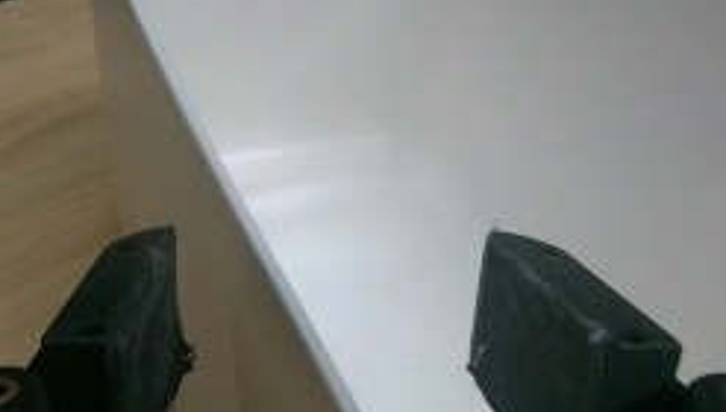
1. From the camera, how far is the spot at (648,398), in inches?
3.0 in.
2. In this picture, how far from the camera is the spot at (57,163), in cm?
29.7 cm.
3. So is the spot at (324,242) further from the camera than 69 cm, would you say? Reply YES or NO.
NO.
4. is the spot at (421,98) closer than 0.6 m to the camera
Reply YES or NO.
YES.
